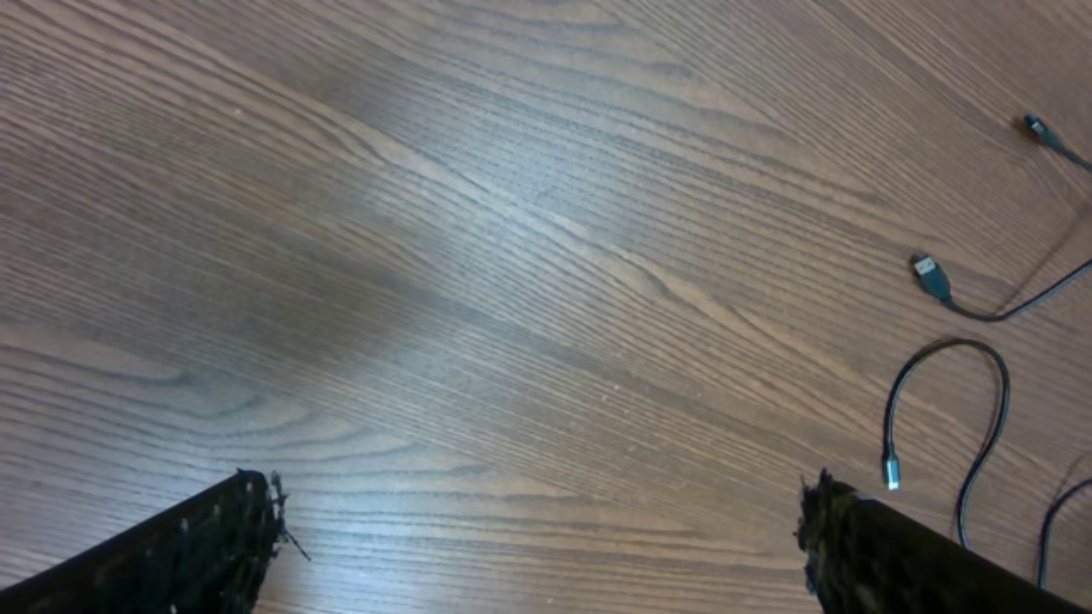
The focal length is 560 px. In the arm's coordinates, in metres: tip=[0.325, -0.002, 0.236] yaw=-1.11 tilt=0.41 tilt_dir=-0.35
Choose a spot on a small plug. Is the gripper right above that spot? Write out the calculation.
Small plug: at (930, 275)
Where the gripper would land: (420, 292)
Offset right in the picture ≈ 0.384 m
Offset up in the picture ≈ 0.002 m
Picture right, in the arm's axes = (cos(yaw), sin(yaw)) = (cos(-1.11), sin(-1.11)) = (0.445, -0.896)
Picture up, in the arm's axes = (-sin(yaw), cos(yaw)) = (0.896, 0.445)
Move = offset right · picture right + offset up · picture up = 0.384 · (0.445, -0.896) + 0.002 · (0.896, 0.445) = (0.173, -0.343) m
Target = tip + move = (0.325, -0.002) + (0.173, -0.343) = (0.498, -0.345) m
Length of the move = √(0.173² + (-0.343)²) = 0.384 m
Lined up (within 0.02 m)? 0.384 ≥ 0.02, so no
